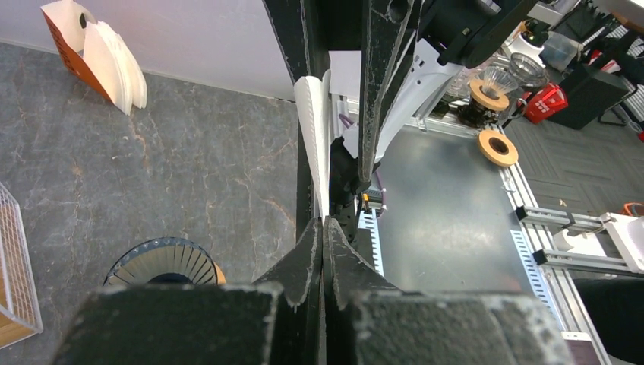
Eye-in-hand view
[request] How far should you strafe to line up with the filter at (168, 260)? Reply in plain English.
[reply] Best guess: 16.2 centimetres left.
